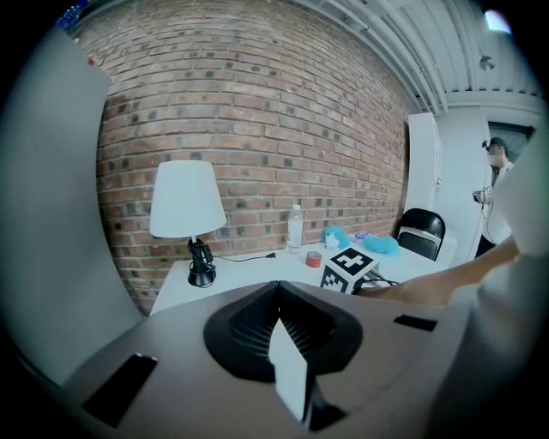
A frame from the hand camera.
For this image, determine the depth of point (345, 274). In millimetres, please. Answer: 163 millimetres
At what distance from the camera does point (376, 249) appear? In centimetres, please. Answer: 58.5 centimetres
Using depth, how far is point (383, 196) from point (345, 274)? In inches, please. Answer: 42.1 inches
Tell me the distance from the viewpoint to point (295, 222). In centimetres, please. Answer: 54.3 centimetres
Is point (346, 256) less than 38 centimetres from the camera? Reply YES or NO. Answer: YES
